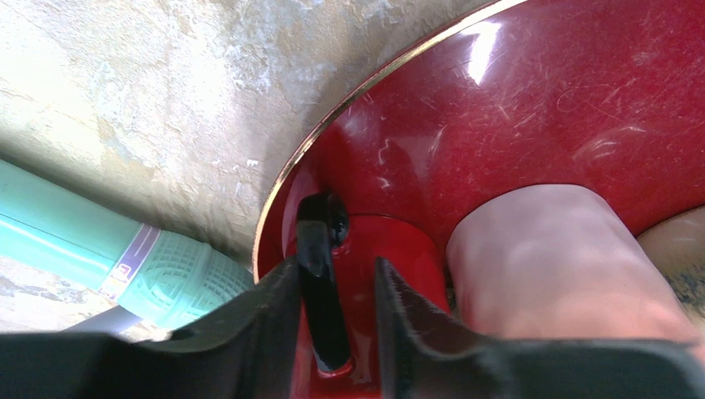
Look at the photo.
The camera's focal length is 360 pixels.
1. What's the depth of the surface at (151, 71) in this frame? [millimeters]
129 mm
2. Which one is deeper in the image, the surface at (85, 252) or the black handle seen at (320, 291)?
the surface at (85, 252)
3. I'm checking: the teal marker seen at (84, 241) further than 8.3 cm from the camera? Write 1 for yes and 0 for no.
1
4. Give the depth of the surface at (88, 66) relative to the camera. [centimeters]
13 cm
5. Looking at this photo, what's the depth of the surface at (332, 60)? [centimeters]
13 cm
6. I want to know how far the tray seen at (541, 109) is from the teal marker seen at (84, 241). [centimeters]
19 cm
